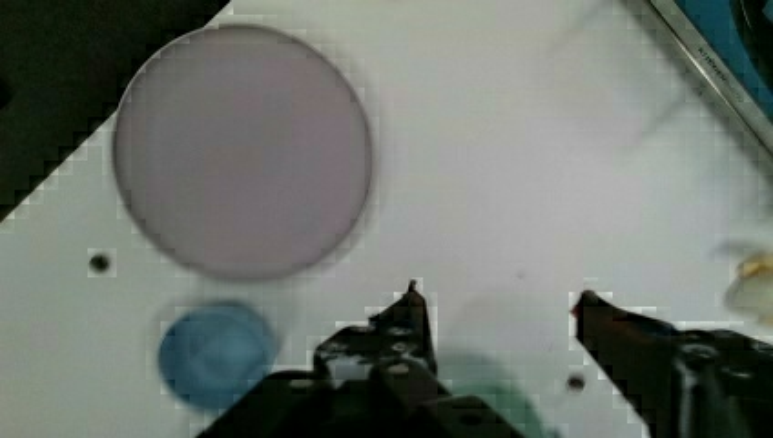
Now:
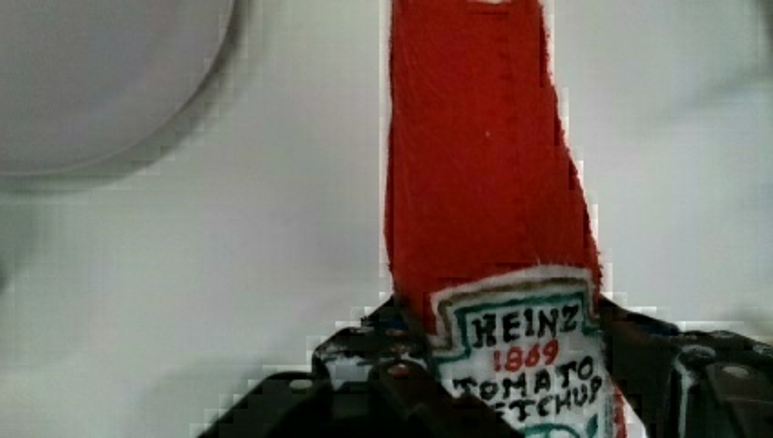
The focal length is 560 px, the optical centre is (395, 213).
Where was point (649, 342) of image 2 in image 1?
on the gripper
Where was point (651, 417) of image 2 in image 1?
on the gripper
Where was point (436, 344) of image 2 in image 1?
moved
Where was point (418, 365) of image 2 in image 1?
on the gripper
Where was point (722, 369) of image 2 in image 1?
on the gripper
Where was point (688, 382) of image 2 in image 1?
on the gripper
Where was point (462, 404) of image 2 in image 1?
on the gripper
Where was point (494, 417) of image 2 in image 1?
on the gripper
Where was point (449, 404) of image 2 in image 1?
on the gripper
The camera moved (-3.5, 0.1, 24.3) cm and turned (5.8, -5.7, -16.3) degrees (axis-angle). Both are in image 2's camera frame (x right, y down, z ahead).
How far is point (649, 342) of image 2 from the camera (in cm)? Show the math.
In image 1: it moves with the camera, so can't triangulate
Depth ~ 13.0 cm
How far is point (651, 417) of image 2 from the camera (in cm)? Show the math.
In image 1: it moves with the camera, so can't triangulate
Depth ~ 13.1 cm
